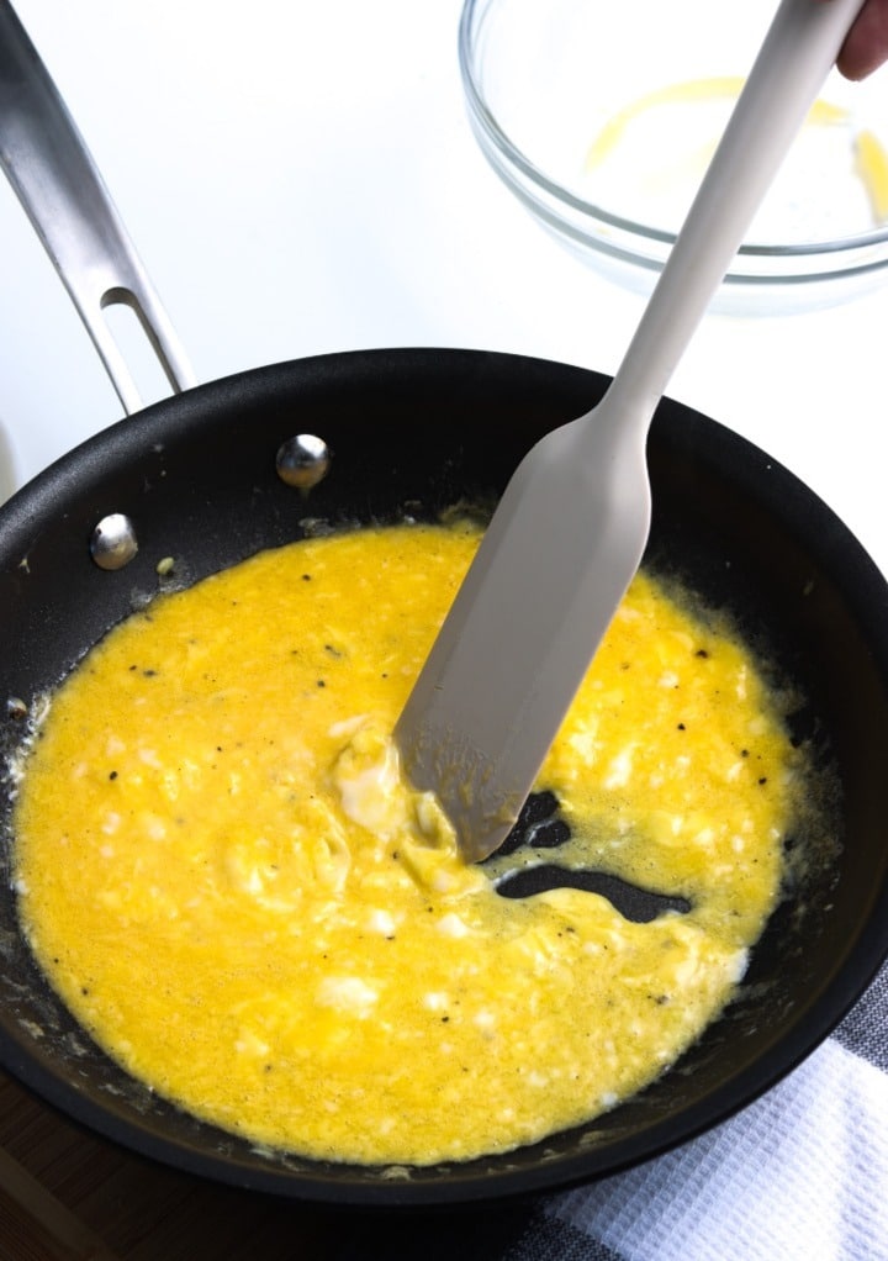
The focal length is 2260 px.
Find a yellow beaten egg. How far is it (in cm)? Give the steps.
Pixel: (360, 877)
Edges: (20, 840), (776, 884)
Apparent size = sqrt((776 - 20)^2 + (884 - 840)^2) = 757 px
Actual size ≈ 17.8 cm
Depth = focal length * actual size / apparent size = 2260 * 17.8 / 757 = 53.1 cm
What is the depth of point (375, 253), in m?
0.659
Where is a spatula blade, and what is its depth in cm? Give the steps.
Pixel: (528, 628)
Edges: (460, 844), (607, 423)
Apparent size = sqrt((607 - 460)^2 + (844 - 423)^2) = 446 px
Actual size ≈ 10.2 cm
Depth = focal length * actual size / apparent size = 2260 * 10.2 / 446 = 51.7 cm
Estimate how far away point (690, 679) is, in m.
0.567
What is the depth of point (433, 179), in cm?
67.9
